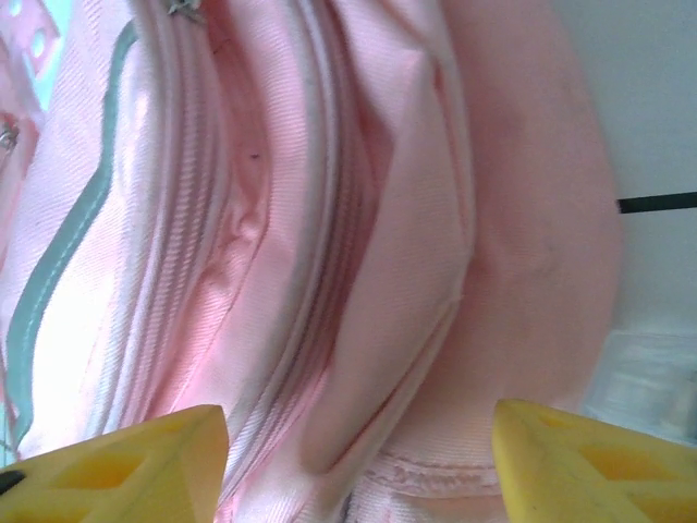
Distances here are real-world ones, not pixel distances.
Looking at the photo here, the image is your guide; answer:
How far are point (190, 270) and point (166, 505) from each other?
60 mm

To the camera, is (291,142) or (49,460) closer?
(49,460)

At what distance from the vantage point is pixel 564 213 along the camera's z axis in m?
0.12

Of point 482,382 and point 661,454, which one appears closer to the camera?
point 661,454

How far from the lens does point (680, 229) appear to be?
10.9 centimetres

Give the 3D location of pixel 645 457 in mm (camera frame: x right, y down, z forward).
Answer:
(46, 30, 66)

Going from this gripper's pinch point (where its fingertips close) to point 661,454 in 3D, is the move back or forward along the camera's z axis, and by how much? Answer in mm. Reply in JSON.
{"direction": "back", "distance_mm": 28}

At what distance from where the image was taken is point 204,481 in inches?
3.21

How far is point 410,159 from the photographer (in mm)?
102

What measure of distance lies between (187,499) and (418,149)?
8.6 centimetres

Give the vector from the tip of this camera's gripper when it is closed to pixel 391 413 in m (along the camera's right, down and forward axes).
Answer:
(0.009, 0.003, 0.015)

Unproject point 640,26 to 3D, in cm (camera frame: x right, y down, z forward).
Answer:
(7.9, -6.4, 11.5)

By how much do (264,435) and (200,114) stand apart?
0.09 meters

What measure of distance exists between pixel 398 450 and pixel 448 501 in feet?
0.07

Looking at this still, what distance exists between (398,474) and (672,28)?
14.0cm

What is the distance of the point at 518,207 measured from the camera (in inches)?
4.81

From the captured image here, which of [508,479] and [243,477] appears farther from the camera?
[243,477]

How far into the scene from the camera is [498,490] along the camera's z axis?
0.12 metres

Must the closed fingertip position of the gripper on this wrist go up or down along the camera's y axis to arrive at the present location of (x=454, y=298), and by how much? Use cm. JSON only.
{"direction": "up", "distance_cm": 2.7}

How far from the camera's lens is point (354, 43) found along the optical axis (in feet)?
0.36

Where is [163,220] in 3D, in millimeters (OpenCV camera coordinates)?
(-46, -11, 106)

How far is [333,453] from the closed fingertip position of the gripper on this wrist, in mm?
18

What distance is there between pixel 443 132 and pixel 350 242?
3.6cm

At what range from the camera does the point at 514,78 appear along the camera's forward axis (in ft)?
0.41

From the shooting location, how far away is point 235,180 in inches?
4.59
